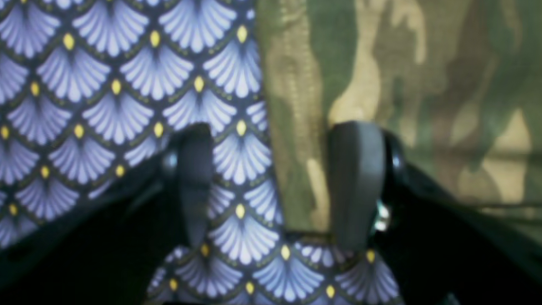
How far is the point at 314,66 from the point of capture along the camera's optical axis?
0.112 metres

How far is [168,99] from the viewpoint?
0.138m

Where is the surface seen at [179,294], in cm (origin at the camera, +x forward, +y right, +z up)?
(15.1, -4.6, -7.2)

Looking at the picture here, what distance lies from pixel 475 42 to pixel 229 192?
120 mm

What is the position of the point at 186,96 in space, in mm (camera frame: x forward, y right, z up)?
(137, -38, 25)

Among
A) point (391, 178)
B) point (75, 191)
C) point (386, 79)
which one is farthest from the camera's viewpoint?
point (75, 191)

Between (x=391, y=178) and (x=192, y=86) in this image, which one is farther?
(x=192, y=86)

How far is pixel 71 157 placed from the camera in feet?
0.478

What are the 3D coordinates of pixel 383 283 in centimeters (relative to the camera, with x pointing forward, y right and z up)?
(13.9, 5.3, -6.2)

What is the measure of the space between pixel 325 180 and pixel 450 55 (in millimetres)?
67

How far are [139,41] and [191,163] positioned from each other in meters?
0.073

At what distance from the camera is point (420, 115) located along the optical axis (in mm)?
112

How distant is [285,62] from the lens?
0.113m

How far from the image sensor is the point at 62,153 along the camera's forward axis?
146mm

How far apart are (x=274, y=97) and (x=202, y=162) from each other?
0.038m

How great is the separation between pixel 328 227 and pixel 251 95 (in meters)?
0.066

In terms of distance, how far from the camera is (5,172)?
0.497 feet

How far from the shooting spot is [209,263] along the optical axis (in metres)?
0.147

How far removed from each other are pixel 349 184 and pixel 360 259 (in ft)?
0.222

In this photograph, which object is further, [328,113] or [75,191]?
[75,191]

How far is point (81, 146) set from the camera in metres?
0.144

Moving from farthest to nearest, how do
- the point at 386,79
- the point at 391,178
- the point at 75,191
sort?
the point at 75,191, the point at 386,79, the point at 391,178
